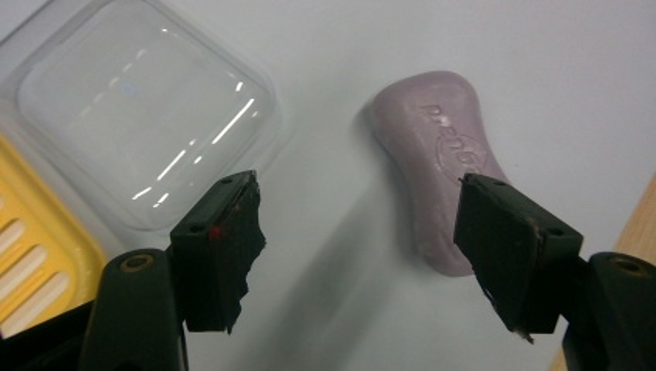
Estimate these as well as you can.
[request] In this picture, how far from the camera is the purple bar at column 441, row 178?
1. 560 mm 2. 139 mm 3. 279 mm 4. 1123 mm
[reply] 2. 139 mm
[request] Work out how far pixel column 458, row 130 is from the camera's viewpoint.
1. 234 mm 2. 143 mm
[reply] 2. 143 mm
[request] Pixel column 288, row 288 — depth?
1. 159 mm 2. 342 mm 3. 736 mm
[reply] 1. 159 mm
